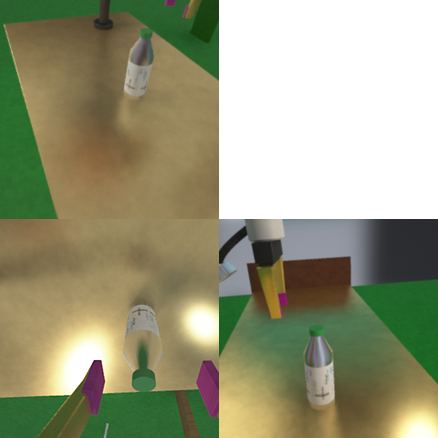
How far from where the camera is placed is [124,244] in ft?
0.858

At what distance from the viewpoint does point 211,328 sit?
1.026 ft

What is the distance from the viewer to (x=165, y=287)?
11.24 inches

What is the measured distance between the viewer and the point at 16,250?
0.308 metres

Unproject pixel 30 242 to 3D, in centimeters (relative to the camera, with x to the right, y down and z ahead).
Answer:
(-14.0, -15.8, 29.5)

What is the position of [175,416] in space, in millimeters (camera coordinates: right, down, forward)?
(1094, 1440, 2201)

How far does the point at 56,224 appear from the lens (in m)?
0.269

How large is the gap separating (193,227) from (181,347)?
26.7 centimetres

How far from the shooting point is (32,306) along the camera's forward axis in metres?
0.371

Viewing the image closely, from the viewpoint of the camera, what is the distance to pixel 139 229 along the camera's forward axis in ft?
0.799

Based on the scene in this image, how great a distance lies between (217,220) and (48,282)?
33.4 centimetres

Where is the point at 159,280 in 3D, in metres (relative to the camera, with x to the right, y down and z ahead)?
(0.104, -0.098, 0.281)

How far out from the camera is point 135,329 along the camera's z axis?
227mm

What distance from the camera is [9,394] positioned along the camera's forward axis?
60.3cm
